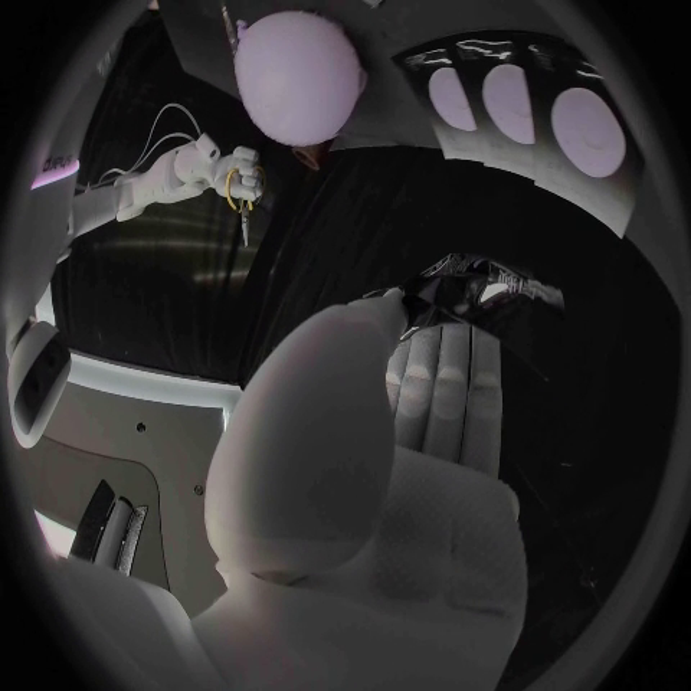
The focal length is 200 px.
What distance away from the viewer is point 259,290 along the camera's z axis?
145.4 cm

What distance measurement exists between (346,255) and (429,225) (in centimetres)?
42.5

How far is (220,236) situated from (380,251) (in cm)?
111.1

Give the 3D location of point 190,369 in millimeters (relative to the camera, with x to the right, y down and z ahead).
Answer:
(-1343, 168, 1344)

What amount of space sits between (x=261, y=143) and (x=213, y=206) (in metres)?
0.46

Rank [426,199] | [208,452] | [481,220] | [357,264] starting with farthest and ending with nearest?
1. [208,452]
2. [357,264]
3. [426,199]
4. [481,220]

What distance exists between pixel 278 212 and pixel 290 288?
0.48m

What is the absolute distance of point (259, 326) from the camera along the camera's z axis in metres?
1.52

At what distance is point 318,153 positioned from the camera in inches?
15.78

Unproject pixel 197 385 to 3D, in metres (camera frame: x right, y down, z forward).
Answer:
(-1.307, 0.282, 1.391)

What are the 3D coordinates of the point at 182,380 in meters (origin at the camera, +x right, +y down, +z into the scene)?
(-1.409, 0.246, 1.293)

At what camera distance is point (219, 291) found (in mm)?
1264

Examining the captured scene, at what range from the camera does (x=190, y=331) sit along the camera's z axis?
122.9cm

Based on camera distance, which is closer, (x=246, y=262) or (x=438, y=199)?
(x=438, y=199)

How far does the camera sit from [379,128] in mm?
315

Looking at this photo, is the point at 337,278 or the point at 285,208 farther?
the point at 285,208

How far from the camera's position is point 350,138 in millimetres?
421

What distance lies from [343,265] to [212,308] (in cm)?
108.6

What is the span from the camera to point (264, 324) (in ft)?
4.95

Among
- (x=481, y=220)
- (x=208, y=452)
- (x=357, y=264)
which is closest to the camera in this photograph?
(x=481, y=220)

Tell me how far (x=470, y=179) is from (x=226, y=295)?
1568 mm

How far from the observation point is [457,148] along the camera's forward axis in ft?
0.75

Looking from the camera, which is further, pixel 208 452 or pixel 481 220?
pixel 208 452
